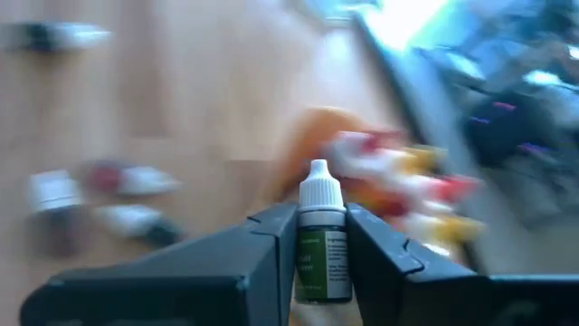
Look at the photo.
Query: How far away from the viewer does the surface at <361, 217> sit in centimeters? Reply in plain English.
Result: Maybe 9 cm.
Query: Guess how far the surface at <166, 150> is from the lens. Use centimeters. Reply in plain English.
Result: The depth is 21 cm.
Query: The surface at <244, 140> is how far from the camera in centimeters? Reply in plain English.
Result: Depth: 25 cm.
Query: At what distance from the camera does the surface at <292, 113> appear in centimeters? Reply in plain English.
Result: I'd say 30 cm.
Query: which one is more distant the surface at <164, 49> or the surface at <145, 126>
Reply in plain English.
Result: The surface at <164, 49> is the farther one.
Query: Camera distance of the surface at <164, 42> in centimeters? Reply in plain English.
Result: 25 cm or so.
Query: How far is the surface at <244, 140> to the surface at <361, 217> in centimeters? Reply in plain English.
Result: Estimated: 18 cm.
